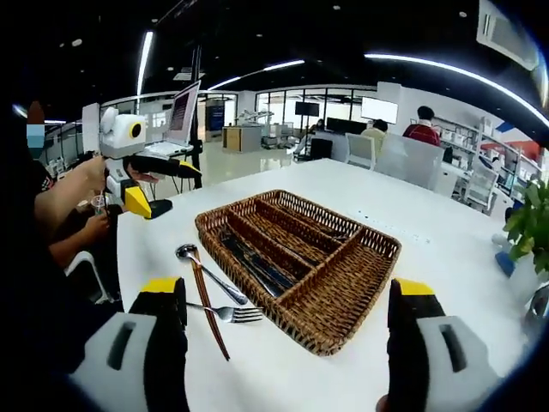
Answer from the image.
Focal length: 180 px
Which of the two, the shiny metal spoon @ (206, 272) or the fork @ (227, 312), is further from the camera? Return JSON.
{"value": "shiny metal spoon"}

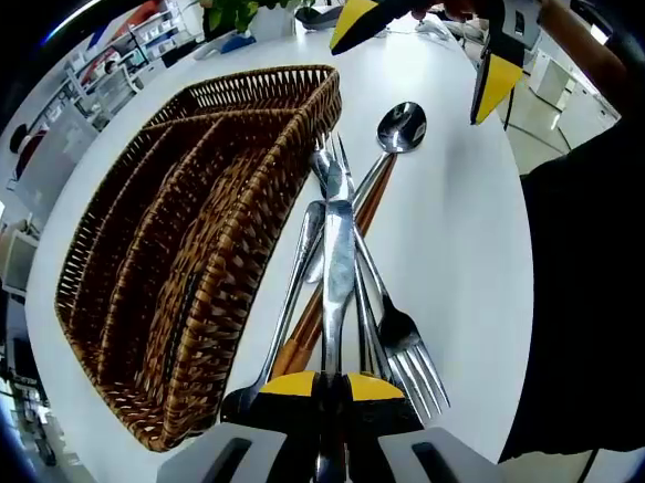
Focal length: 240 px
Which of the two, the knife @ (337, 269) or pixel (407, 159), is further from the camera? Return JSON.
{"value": "pixel (407, 159)"}

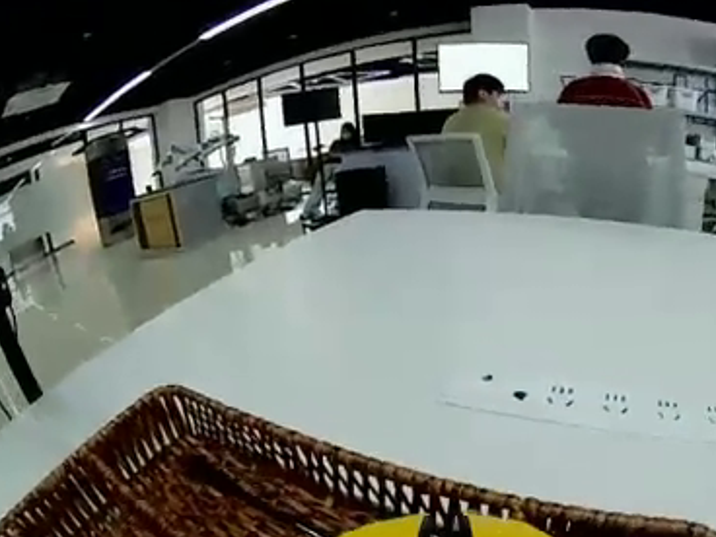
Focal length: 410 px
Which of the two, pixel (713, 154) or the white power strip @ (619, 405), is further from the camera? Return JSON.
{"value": "pixel (713, 154)"}

